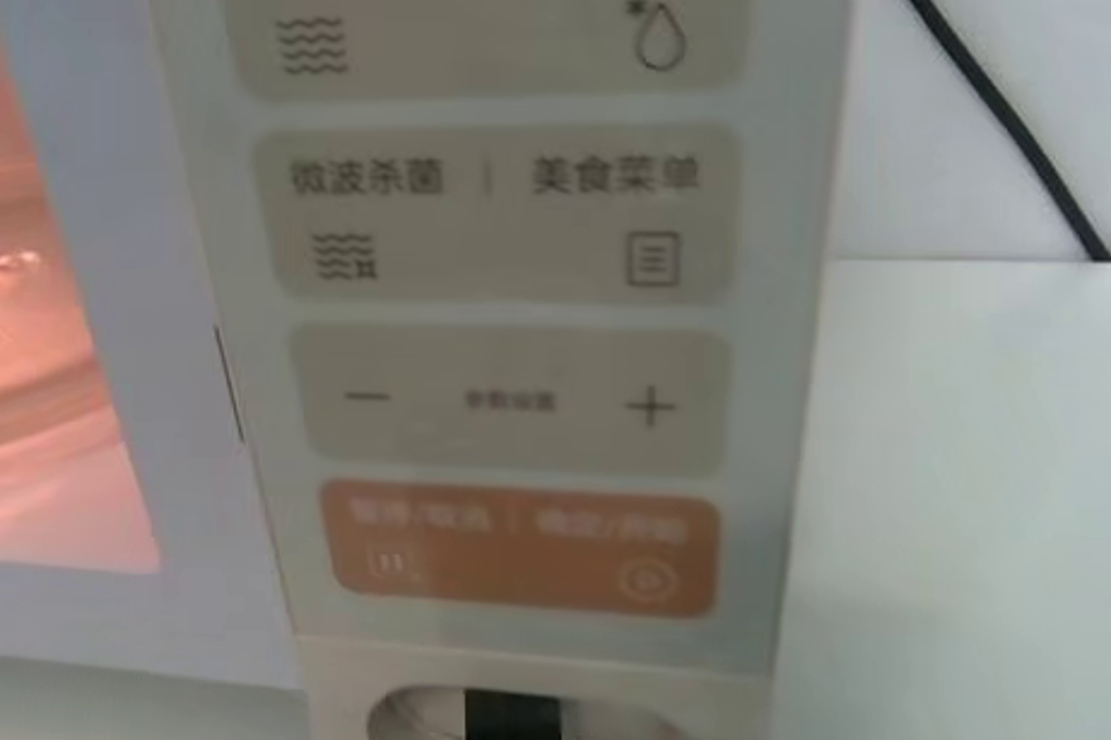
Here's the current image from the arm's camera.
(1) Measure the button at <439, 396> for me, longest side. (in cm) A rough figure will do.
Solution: 6 cm
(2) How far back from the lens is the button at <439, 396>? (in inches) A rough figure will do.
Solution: 5 in
